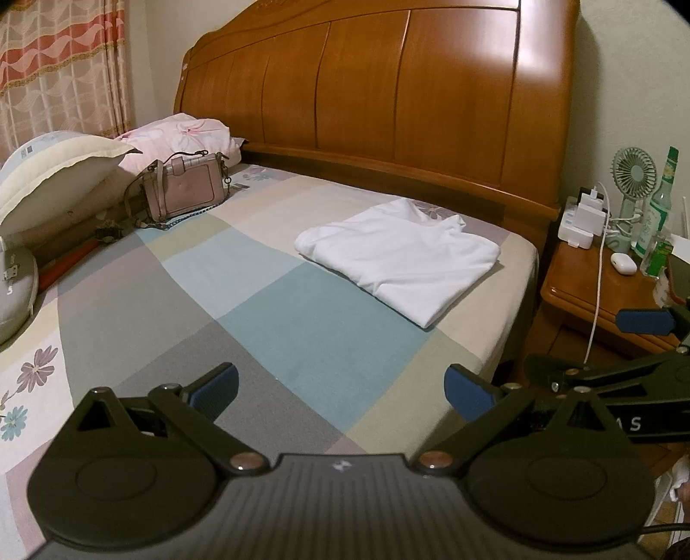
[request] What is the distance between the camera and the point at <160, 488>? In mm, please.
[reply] About 46 millimetres
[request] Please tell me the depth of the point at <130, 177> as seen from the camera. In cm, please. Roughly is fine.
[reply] About 70 centimetres
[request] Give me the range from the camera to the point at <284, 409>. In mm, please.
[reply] About 307 millimetres
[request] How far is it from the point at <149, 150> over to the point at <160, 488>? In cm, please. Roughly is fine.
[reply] About 98 centimetres
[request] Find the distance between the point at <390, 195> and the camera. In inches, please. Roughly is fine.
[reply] About 28 inches
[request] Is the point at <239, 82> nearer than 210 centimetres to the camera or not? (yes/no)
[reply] Yes
